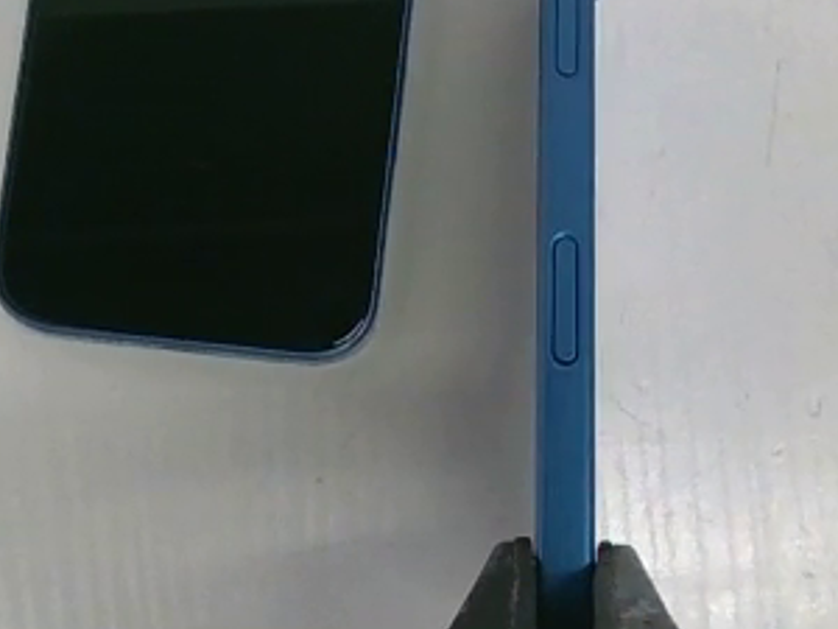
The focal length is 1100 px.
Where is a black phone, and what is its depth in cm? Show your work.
Position in the image: (213, 62)
Edges: (29, 16), (403, 62)
Size in the image = √((403 - 29)² + (62 - 16)²) = 377 px
Physical size ≈ 6.8 cm
Depth = focal length × physical size / size in the image = 1100 × 6.8 / 377 = 19.8 cm
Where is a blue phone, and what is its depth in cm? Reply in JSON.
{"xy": [571, 174], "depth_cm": 14.3}
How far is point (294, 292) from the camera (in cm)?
20.0
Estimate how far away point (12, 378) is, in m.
0.197
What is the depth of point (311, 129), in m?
0.204
